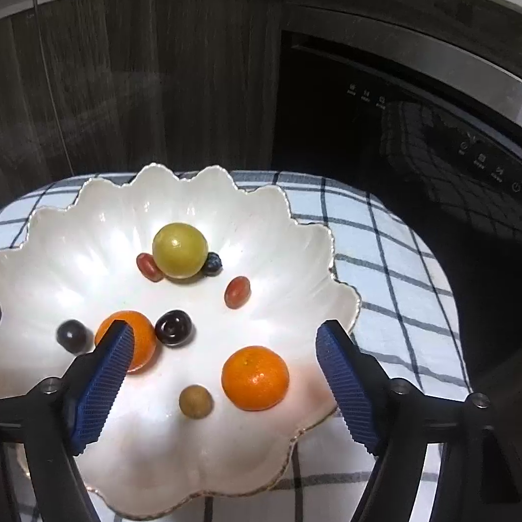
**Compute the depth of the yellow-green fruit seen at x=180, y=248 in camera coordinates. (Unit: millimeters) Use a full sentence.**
Seen from the camera, the yellow-green fruit seen at x=180, y=248 lies at a depth of 247 millimeters.

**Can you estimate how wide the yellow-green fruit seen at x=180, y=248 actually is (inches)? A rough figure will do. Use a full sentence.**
From the image, the width of the yellow-green fruit seen at x=180, y=248 is estimated at 2 inches.

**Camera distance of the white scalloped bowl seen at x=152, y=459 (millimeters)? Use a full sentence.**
The distance from the camera to the white scalloped bowl seen at x=152, y=459 is 159 millimeters.

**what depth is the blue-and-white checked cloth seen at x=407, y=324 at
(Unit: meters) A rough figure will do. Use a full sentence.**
Relative to the camera, the blue-and-white checked cloth seen at x=407, y=324 sits at a depth of 0.24 meters.

